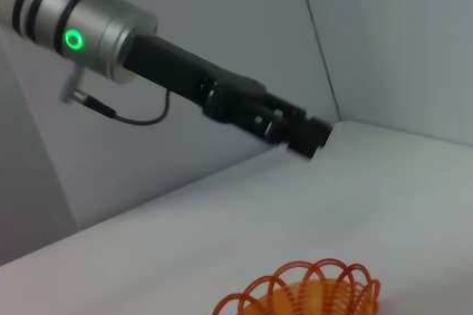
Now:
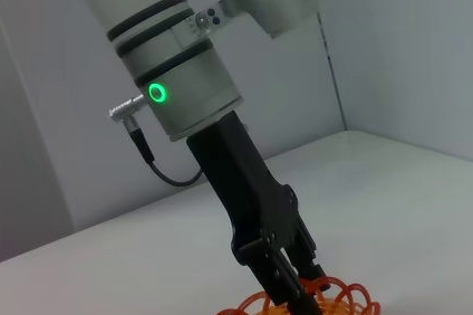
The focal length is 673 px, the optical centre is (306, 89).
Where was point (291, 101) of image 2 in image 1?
[286, 94]
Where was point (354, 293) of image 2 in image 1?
[354, 272]
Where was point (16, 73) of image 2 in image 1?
[13, 77]
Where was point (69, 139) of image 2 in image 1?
[69, 140]
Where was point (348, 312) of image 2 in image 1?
[350, 291]
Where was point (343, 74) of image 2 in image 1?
[335, 66]
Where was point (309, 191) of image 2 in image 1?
[307, 181]
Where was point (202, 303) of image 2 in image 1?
[207, 292]
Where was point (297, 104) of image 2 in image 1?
[291, 97]
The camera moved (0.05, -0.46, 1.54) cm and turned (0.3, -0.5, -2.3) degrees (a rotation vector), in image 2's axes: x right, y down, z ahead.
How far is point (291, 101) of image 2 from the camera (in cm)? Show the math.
Match in image 1: (286, 94)
Lens distortion: small
Without the rotation = (286, 94) rotated by (-0.3, 0.5, 2.3) degrees = (292, 97)
Parallax in y = 97 - 101 = -4 px, too small to triangulate
Depth ≈ 96.9 cm
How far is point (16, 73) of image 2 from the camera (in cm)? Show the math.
Match in image 1: (13, 77)
Lens distortion: small
Without the rotation = (13, 77) rotated by (-0.3, 0.5, 2.3) degrees = (21, 69)
Parallax in x = 21 - 16 = 5 px, too small to triangulate
Depth ≈ 81.8 cm
